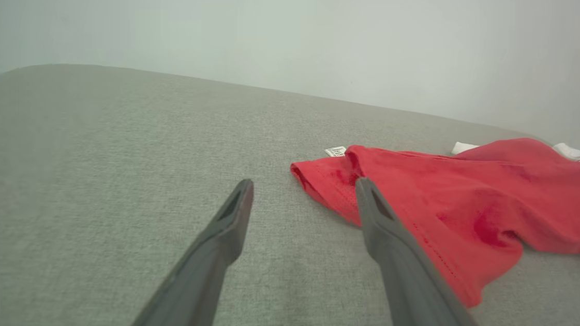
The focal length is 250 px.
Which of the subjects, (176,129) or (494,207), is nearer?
(494,207)

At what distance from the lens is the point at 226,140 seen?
0.255 meters

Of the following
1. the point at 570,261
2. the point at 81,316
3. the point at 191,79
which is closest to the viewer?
the point at 81,316

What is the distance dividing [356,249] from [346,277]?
0.025 m

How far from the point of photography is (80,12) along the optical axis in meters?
0.477

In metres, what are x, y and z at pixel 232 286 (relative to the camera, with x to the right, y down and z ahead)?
(-0.035, 0.075, 0.147)

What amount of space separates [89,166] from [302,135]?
0.650ft

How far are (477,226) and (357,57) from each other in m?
0.469

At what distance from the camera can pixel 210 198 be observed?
193mm

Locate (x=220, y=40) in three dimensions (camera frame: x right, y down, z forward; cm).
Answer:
(-14.1, -24.9, 52.7)

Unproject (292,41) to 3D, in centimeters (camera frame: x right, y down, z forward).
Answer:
(0.5, -25.4, 53.9)

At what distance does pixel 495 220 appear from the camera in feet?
0.647

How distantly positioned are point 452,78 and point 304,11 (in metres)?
0.396

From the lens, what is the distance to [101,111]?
0.870ft

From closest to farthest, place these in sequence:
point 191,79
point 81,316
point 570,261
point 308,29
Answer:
point 81,316 → point 570,261 → point 191,79 → point 308,29

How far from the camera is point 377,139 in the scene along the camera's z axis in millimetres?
318

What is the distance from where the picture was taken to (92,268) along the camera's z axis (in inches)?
5.57

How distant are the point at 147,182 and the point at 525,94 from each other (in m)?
0.899

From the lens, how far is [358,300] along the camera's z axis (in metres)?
0.152

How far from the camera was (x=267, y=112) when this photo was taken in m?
0.326

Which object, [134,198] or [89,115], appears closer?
[134,198]

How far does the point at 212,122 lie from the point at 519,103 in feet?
2.698

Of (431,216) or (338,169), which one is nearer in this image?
(431,216)
